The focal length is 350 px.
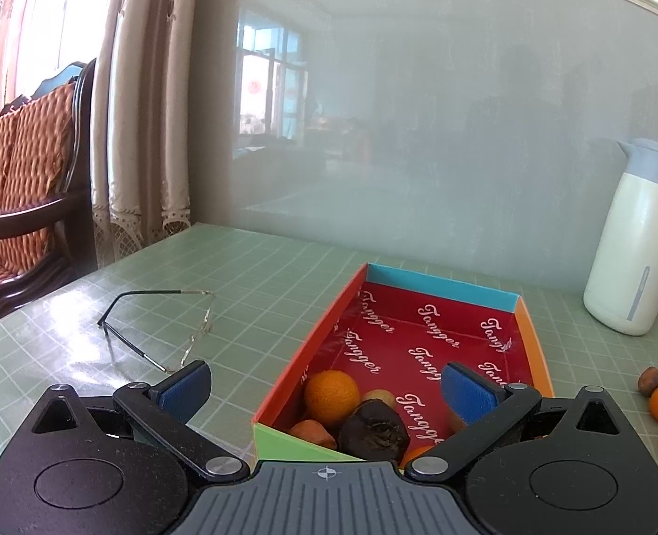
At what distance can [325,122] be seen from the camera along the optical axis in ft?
1.810

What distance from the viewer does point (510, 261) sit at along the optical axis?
51.2cm

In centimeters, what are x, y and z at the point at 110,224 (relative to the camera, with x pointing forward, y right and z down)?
(57.9, -41.8, -8.7)

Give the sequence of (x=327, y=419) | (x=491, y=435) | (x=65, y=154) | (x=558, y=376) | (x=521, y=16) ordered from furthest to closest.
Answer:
(x=65, y=154) → (x=521, y=16) → (x=558, y=376) → (x=327, y=419) → (x=491, y=435)

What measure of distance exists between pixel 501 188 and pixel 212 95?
0.548m

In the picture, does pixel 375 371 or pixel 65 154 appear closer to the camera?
pixel 375 371

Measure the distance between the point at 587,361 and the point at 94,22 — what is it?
1453mm

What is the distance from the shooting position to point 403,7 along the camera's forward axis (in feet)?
1.440

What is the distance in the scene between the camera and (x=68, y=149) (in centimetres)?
59.6

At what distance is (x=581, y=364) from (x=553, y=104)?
1.227ft

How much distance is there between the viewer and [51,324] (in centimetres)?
28.4

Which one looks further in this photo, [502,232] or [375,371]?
[502,232]

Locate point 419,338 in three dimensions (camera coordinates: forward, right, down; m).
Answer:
(0.334, 0.089, 0.069)

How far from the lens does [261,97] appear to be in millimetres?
574

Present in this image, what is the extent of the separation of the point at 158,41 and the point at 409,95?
1.568ft

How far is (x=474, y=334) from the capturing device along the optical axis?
1.110ft

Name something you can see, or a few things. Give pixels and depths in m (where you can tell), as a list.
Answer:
- red-lined box (527, 326): 0.268 m
- dark wrinkled fruit (373, 430): 0.188 m
- wooden chair (12, 209)
- white jug (638, 242)

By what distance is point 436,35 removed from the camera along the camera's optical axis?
440 mm
